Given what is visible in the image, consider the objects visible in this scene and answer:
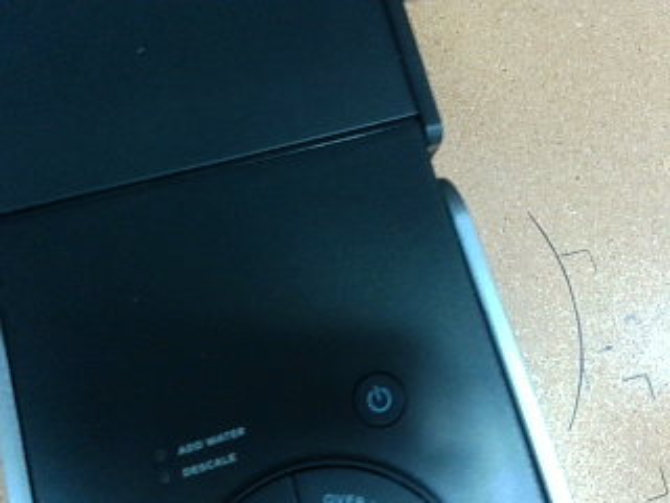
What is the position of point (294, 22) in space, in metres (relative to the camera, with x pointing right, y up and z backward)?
(-0.014, 0.060, -0.170)

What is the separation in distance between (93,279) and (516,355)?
0.334 ft

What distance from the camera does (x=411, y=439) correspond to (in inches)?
5.81

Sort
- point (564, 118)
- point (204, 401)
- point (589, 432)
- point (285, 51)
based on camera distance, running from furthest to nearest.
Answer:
point (564, 118) > point (589, 432) > point (285, 51) > point (204, 401)

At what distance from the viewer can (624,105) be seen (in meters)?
0.519

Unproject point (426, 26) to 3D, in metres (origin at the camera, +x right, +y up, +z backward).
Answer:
(0.065, 0.180, -0.518)

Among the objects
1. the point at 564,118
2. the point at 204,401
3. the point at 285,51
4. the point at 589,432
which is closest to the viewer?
the point at 204,401

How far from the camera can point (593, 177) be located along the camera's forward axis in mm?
502

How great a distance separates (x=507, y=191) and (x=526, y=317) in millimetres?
97

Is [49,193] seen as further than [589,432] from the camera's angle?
No

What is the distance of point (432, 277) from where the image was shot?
157mm

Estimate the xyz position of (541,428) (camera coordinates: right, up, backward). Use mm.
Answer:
(46, -42, -152)

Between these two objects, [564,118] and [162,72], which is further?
[564,118]

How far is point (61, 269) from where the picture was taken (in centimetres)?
15.0

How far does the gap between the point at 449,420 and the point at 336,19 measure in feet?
0.349

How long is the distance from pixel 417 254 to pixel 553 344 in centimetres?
34.6

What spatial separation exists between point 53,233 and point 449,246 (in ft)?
0.311

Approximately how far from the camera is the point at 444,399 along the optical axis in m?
0.151

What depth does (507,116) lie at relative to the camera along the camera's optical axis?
0.507m

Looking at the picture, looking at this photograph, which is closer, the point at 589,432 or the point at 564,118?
the point at 589,432

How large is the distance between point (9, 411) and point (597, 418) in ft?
1.363

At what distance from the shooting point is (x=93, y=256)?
15.1cm

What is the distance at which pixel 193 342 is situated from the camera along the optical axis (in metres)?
0.148
